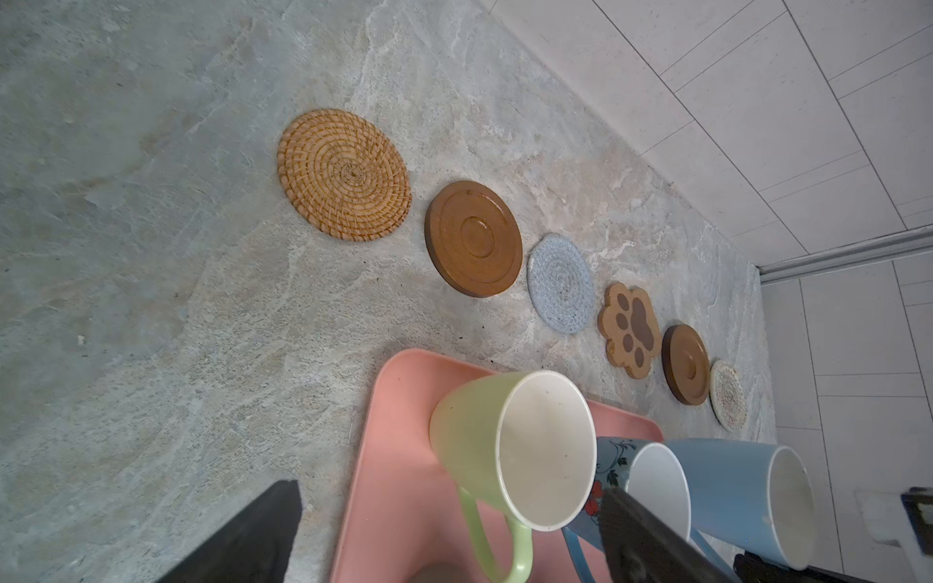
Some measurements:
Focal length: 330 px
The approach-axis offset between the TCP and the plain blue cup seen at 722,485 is 13.2 cm.
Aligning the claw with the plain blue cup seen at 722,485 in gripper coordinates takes 24.6 cm to the right and 17.7 cm down.
